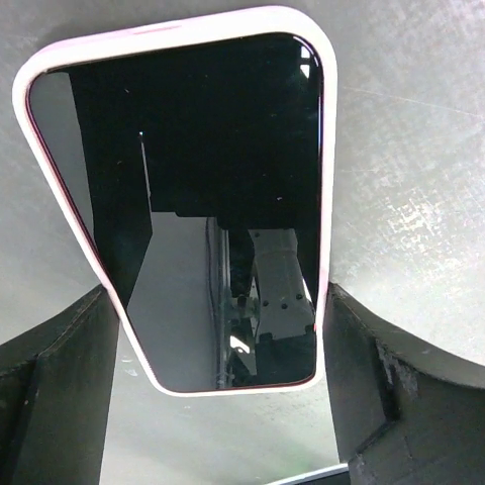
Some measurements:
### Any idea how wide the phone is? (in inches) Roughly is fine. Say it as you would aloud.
Three inches.

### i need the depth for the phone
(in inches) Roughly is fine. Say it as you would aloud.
Four inches.

